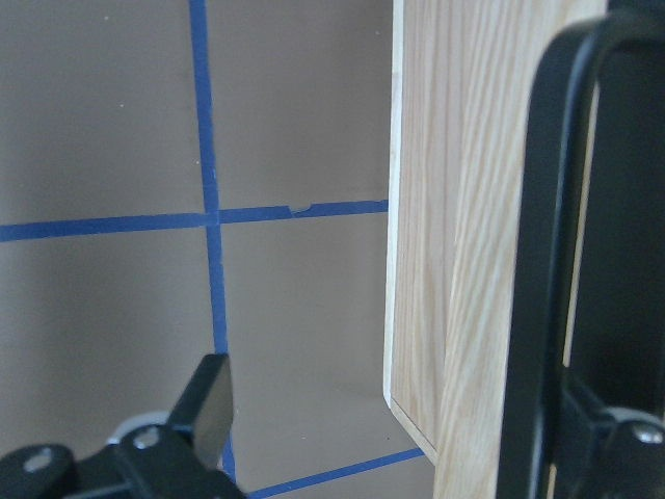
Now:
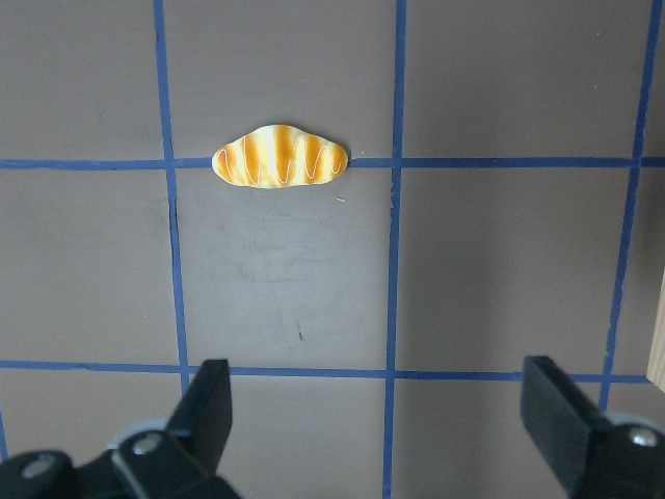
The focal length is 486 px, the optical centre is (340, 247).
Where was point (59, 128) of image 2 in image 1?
out of view
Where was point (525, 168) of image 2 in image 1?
[28, 242]
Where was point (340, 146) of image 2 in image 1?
out of view
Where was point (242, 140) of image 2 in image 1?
out of view
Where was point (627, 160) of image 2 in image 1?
[197, 216]
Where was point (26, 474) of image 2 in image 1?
on the gripper
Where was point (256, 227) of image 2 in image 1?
out of view
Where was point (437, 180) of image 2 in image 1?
out of view
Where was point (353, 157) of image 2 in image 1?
out of view
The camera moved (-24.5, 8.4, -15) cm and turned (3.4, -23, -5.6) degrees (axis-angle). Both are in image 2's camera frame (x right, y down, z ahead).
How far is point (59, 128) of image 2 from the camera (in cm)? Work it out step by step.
In image 1: out of view, so can't triangulate
Depth by eye ≈ 50.8 cm
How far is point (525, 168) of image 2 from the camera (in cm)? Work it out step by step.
In image 1: (28, 242)
Lens distortion: small
With the camera's turn undone = (28, 242) rotated by (-3.4, 23, 5.6) degrees = (257, 253)
Disparity in x = 257 − 525 = -268 px
Pixels from centre = 257 − 340 = -83 px
Depth = (focal length × move right − pixels from centre × move ahead) / disparity = (486 × (-24.5) − (-83) × (-15)) / (-268) = (-11907 − 1245) / (-268) = -13152 / (-268) = 49.1 cm
